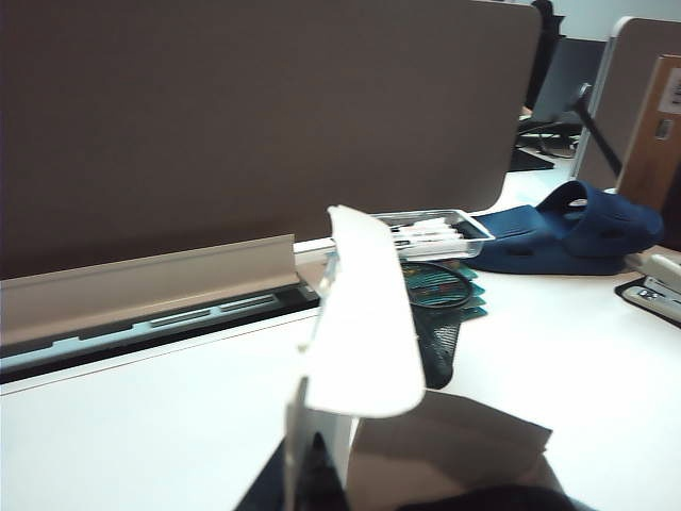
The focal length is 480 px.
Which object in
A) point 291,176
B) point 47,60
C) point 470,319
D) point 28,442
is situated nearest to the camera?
point 28,442

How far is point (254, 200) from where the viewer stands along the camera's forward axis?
0.625 metres

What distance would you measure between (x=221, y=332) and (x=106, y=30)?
0.322m

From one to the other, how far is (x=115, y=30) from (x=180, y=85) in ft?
0.252

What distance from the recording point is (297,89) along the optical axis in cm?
58.6

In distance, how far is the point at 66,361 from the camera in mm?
475

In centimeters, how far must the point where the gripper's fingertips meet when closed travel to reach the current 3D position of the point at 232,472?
31.8

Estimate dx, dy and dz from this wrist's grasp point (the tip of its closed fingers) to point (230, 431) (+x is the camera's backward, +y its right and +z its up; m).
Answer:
(-0.314, -0.091, -0.109)

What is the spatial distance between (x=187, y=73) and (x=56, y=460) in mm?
385

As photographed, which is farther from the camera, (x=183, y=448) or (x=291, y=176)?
(x=291, y=176)

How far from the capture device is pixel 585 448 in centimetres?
41.9

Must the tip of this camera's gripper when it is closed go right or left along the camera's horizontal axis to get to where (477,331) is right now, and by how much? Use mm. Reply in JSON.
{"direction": "right", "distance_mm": 158}

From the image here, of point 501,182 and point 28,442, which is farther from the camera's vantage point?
point 501,182

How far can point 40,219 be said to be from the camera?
0.514 metres

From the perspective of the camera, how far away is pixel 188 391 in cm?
44.9

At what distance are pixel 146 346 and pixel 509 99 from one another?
629 millimetres

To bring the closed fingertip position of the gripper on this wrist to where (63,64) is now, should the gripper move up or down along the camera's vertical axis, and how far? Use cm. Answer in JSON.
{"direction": "up", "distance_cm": 22.2}

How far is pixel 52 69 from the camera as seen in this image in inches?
18.11

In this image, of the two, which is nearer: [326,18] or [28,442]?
[28,442]

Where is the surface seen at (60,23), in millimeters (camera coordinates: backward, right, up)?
(-447, -268, 216)

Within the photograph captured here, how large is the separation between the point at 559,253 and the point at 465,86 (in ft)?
0.907

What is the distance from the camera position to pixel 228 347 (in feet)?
1.670

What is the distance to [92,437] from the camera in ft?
1.296

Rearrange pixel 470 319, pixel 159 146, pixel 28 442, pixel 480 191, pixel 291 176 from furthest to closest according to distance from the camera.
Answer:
pixel 480 191 → pixel 291 176 → pixel 470 319 → pixel 159 146 → pixel 28 442

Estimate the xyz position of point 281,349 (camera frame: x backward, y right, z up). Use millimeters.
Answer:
(-511, -72, -98)

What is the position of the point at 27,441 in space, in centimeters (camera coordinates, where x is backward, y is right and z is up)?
(-38.7, -25.8, -14.8)

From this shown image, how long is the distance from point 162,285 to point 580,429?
46.7 cm
